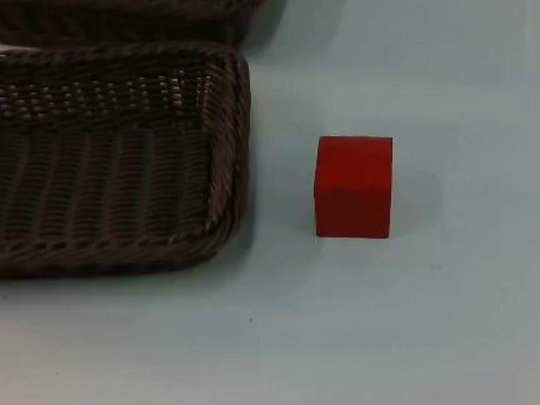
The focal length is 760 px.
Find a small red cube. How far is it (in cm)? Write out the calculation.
Position in the image: (355, 164)
Opposite edges: (351, 236), (354, 137)
Size in the image = √((354 - 351)² + (236 - 137)²) = 99 px
Real size ≈ 6.5 cm
Depth = focal length · real size / size in the image = 760 · 6.5 / 99 = 49.9 cm
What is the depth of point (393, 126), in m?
0.584
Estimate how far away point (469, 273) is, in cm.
48.8
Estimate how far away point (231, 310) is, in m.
0.473
